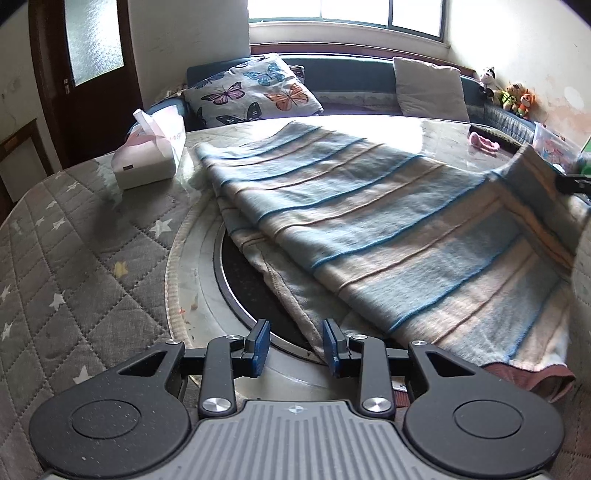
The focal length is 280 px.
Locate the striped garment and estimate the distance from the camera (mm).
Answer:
(369,236), 205 mm

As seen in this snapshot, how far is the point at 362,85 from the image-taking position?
5.083 feet

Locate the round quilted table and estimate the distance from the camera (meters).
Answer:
(74, 266), 0.214 meters

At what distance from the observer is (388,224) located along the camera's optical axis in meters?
0.213

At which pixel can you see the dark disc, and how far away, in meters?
(244,288), 0.202 meters

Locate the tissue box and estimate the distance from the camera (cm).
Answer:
(148,163), 29.1 cm

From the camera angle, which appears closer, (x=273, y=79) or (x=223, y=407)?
(x=223, y=407)

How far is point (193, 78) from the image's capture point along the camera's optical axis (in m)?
1.338

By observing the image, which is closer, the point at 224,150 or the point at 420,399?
the point at 420,399

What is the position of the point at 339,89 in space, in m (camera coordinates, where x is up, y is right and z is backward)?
(1.129, 0.276, -1.547)

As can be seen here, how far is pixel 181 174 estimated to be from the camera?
32.7 centimetres

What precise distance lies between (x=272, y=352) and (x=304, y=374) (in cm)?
2.5

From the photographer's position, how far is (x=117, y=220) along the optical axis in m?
0.263

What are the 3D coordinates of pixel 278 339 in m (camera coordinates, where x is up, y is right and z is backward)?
(-0.051, -0.012, -0.173)

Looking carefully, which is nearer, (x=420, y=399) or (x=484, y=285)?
(x=420, y=399)

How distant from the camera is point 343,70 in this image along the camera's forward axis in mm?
1470

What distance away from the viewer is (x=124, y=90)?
4.557ft

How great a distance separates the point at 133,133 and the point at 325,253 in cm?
33.3

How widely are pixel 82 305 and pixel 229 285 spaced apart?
0.137 metres

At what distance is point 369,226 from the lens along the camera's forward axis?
21.3cm

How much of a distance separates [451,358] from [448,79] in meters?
2.189

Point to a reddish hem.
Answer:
(530, 376)
